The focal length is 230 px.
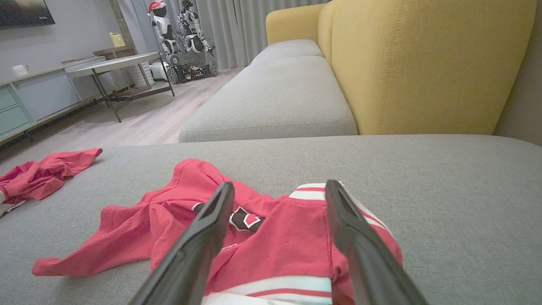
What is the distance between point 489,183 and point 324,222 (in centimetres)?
27.4

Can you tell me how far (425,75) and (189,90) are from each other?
8.754 ft

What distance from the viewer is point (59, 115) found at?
2042mm

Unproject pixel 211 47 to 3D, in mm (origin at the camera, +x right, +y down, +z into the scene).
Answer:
(-836, -1483, 3327)

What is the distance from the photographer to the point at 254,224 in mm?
230

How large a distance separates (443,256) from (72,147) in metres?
2.216

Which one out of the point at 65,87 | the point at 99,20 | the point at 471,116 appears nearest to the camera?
the point at 471,116

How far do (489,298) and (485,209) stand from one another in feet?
0.379

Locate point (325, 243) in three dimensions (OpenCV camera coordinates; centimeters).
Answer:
(4.2, 7.1, 16.7)

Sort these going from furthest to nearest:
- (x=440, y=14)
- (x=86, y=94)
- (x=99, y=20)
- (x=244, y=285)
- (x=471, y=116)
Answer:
(x=99, y=20)
(x=86, y=94)
(x=471, y=116)
(x=440, y=14)
(x=244, y=285)

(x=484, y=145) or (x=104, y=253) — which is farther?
(x=484, y=145)

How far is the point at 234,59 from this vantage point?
12.311 ft

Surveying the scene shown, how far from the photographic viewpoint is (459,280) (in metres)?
0.184

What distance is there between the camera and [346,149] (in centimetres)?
40.1

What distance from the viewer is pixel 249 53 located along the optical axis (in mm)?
3689

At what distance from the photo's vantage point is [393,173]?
12.60 inches

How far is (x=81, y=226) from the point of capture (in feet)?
1.026

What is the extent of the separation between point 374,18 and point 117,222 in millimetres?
656

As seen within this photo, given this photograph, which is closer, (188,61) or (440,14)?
(440,14)

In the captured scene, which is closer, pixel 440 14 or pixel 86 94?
pixel 440 14

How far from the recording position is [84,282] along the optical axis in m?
0.236

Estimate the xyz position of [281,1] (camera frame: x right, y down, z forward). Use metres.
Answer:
(0.144, -2.128, 3.301)

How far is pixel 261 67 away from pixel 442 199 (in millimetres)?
1137
